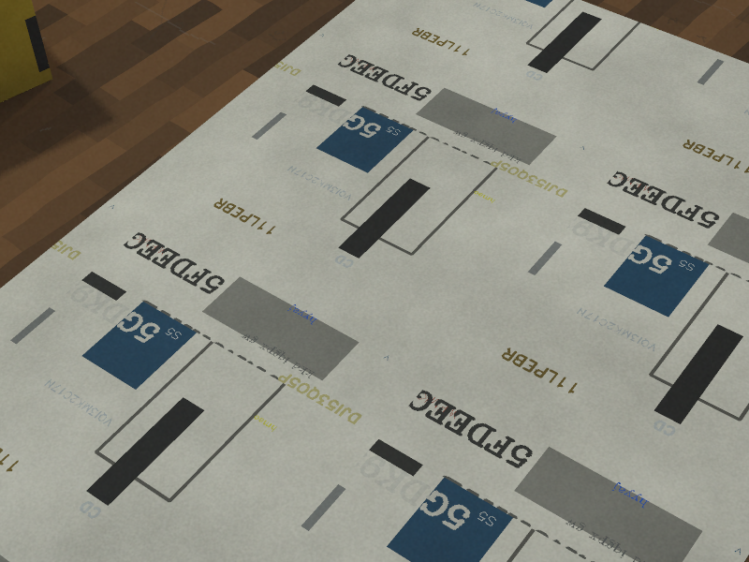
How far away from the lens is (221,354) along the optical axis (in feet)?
1.169

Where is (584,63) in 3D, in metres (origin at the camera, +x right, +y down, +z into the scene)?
(0.069, -0.072, 0.436)

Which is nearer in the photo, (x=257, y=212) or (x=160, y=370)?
(x=160, y=370)

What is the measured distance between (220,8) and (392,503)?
21.5cm

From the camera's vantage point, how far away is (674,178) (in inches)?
15.64

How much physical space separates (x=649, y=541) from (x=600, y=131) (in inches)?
5.82

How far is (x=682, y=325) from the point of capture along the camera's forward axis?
1.174 ft

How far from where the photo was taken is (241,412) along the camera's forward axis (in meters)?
0.343

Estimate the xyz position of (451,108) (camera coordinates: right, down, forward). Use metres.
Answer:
(0.025, -0.055, 0.423)

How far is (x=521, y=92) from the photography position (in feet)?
1.401

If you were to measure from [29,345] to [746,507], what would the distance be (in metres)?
0.192

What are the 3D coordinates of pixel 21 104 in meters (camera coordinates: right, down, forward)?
(-0.116, -0.058, 0.432)

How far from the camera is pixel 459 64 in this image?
43.8 centimetres

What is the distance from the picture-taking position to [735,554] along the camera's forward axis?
309 millimetres

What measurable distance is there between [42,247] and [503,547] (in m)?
0.165

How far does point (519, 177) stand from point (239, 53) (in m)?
0.111

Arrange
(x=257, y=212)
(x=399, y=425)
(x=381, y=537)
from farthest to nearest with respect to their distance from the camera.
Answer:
(x=257, y=212) → (x=399, y=425) → (x=381, y=537)

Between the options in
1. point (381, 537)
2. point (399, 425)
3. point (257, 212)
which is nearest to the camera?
point (381, 537)

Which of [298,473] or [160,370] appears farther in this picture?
[160,370]

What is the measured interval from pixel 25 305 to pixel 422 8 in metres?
0.177

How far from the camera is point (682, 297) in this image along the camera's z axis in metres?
0.365

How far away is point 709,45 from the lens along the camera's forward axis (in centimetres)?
44.1
